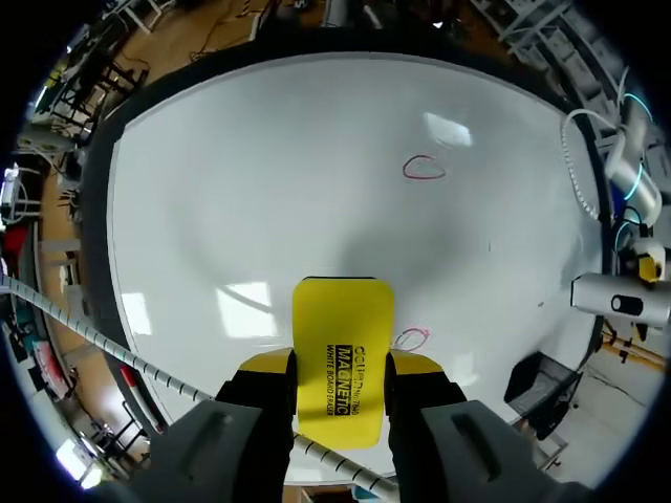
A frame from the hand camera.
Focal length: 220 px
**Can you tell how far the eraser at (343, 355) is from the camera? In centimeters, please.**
It's about 9.1 centimeters away.

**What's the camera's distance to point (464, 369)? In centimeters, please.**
Maybe 20.3 centimeters.

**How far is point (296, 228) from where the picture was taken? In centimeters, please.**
Point (296, 228) sits about 18.1 centimeters away.

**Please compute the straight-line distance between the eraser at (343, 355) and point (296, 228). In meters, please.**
Around 0.119 meters.

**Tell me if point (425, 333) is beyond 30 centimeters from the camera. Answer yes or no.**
no

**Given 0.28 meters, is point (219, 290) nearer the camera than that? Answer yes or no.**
yes

